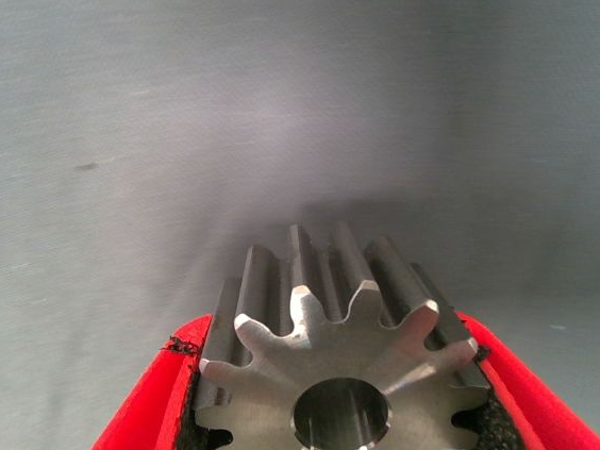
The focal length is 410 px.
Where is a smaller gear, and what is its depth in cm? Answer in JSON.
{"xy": [339, 392], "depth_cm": 7.8}
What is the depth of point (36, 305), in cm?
11.0
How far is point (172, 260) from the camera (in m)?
0.108
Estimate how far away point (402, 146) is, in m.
0.104
